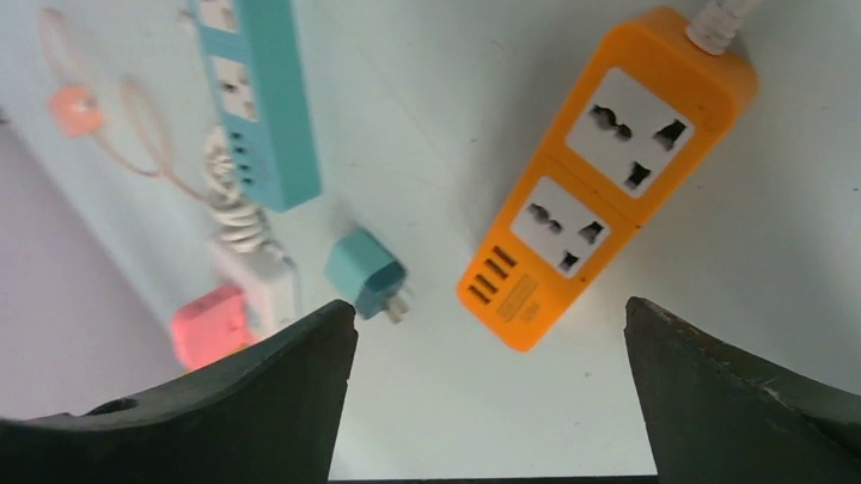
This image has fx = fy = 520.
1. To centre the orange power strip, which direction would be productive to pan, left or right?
right
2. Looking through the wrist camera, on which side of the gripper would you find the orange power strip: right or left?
right
